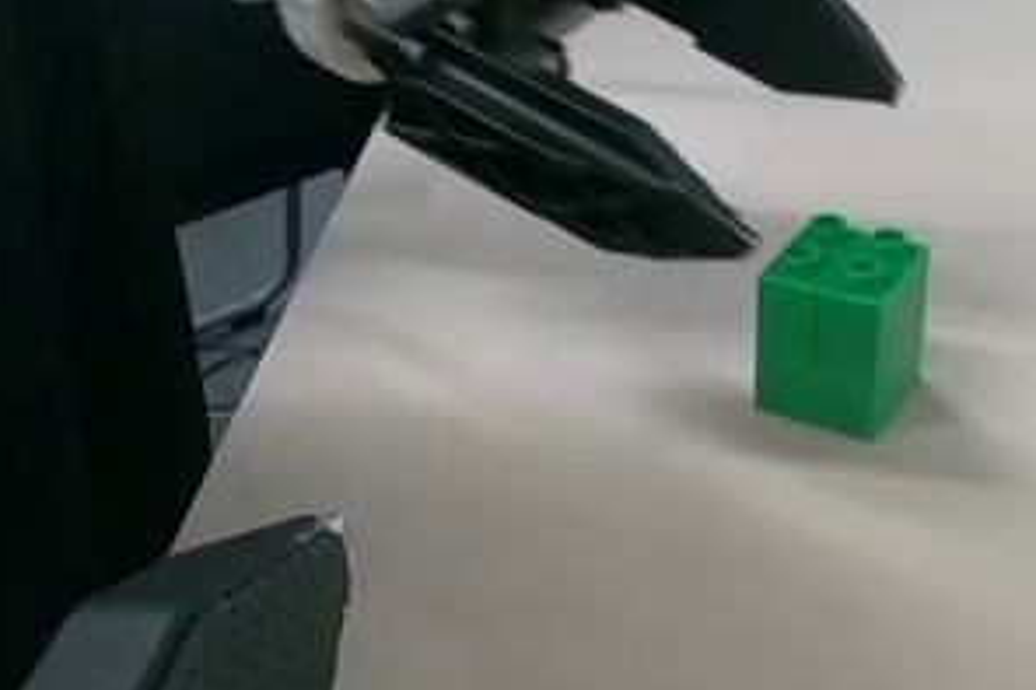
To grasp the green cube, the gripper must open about 3.9 centimeters.
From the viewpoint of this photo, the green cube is 29.3 centimeters away.
